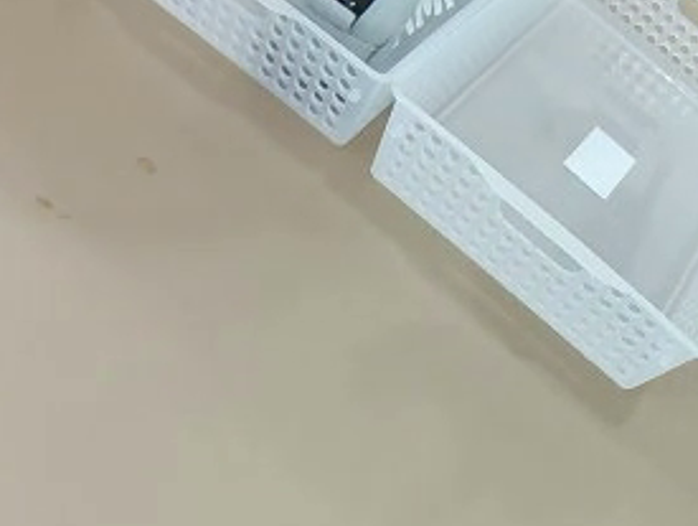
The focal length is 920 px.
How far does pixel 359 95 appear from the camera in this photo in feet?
1.562

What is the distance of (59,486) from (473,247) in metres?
0.251

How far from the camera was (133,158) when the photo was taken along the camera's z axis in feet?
1.562

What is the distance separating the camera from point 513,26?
0.578 metres

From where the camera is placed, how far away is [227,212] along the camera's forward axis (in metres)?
0.477

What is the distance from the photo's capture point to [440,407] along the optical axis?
45.8 cm

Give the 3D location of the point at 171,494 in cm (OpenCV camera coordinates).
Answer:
(-8.0, 10.2, 39.7)

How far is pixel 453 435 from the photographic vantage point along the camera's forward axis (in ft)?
1.485

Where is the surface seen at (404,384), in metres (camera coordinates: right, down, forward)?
(0.028, 0.061, 0.459)

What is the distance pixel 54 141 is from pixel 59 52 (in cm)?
6.3

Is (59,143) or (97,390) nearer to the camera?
(97,390)

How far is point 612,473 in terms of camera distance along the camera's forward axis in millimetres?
470

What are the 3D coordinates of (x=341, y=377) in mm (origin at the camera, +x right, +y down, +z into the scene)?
(-4, 56, 451)

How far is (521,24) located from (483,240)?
182mm

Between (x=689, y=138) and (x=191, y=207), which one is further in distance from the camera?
(x=689, y=138)

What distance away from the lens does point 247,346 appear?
0.444 m

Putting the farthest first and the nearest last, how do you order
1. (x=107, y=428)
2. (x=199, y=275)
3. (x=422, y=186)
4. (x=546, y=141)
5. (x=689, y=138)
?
1. (x=689, y=138)
2. (x=546, y=141)
3. (x=422, y=186)
4. (x=199, y=275)
5. (x=107, y=428)

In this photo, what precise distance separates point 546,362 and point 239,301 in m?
0.170

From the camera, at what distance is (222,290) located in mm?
454

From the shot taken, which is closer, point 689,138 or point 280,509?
point 280,509

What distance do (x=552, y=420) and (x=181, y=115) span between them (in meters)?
0.260

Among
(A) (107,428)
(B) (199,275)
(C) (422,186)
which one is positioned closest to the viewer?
(A) (107,428)

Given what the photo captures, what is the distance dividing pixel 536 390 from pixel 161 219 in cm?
21.7
